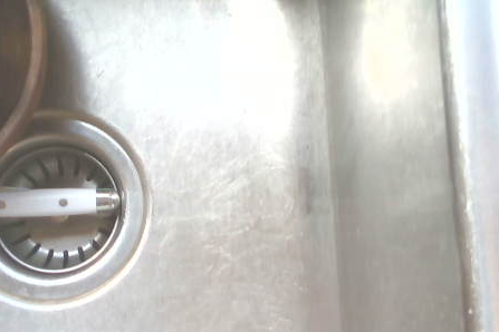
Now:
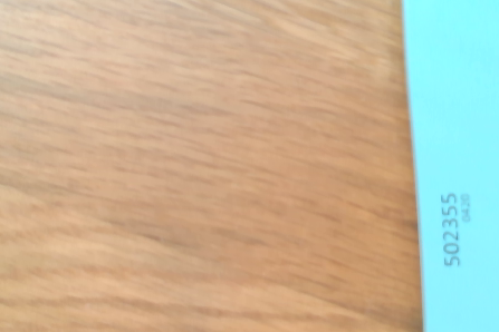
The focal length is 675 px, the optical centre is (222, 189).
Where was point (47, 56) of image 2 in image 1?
out of view
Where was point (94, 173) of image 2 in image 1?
out of view
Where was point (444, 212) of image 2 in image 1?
out of view
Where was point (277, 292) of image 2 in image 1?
out of view
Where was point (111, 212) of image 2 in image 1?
out of view
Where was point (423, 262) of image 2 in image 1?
out of view
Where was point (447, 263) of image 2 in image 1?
out of view
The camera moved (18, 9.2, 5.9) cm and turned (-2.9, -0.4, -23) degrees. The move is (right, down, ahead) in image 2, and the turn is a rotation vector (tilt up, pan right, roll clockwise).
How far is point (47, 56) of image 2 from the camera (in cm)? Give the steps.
Same point in image 1: out of view, so can't triangulate
Estimated depth ~ 15.0 cm
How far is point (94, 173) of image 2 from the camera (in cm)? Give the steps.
Same point in image 1: out of view, so can't triangulate
Estimated depth ~ 14.9 cm
